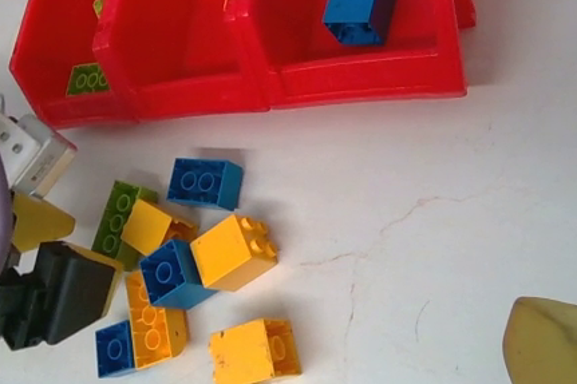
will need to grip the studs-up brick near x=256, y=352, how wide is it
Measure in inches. 1.2 in
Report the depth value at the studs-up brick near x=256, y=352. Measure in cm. 28.9 cm
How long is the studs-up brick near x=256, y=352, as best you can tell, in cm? 4.8 cm
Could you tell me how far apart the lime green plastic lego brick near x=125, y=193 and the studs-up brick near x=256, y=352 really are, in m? 0.174 m
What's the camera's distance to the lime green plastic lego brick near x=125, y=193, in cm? 41.2 cm
